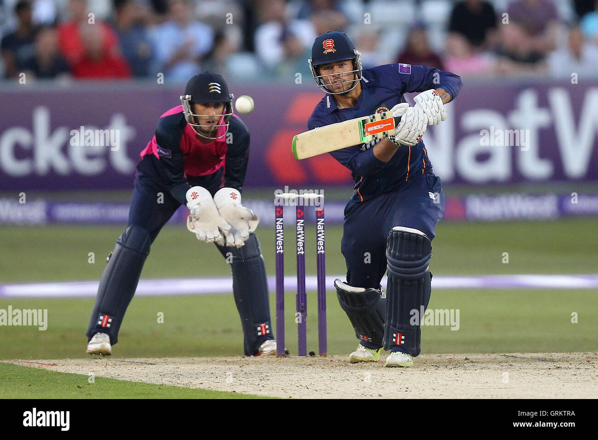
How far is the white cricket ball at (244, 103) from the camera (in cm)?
593.8
